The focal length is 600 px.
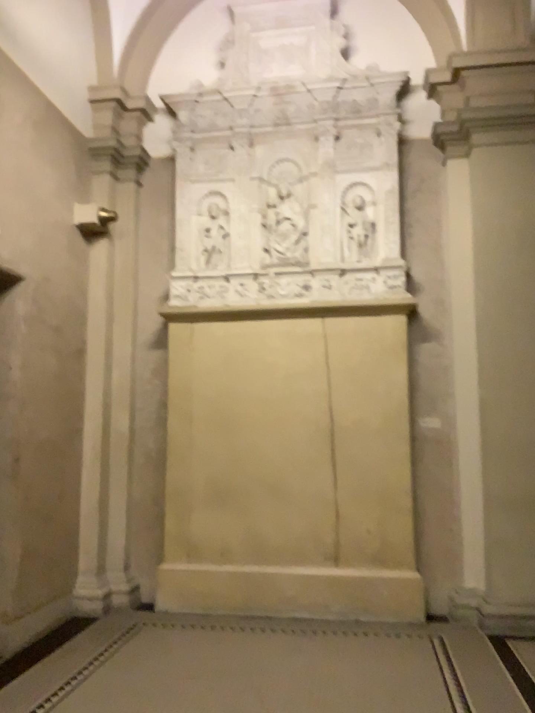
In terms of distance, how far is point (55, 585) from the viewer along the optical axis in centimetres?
478

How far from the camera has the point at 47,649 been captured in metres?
4.26

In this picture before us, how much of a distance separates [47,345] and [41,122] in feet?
5.84

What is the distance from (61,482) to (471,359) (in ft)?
11.6

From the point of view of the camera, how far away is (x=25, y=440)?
4.45 metres

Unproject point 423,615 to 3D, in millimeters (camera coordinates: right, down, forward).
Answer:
(1278, 2155, 4957)

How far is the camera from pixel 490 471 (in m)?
4.82

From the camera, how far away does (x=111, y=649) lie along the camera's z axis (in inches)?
166

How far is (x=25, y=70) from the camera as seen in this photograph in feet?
14.8

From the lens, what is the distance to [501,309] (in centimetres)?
484

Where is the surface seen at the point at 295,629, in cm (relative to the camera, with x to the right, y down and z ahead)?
(21, 212, 463)

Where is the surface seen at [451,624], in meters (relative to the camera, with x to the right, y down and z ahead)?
(1.43, 2.12, 4.72)

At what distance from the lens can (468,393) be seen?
16.4 feet

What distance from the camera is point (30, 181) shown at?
181 inches
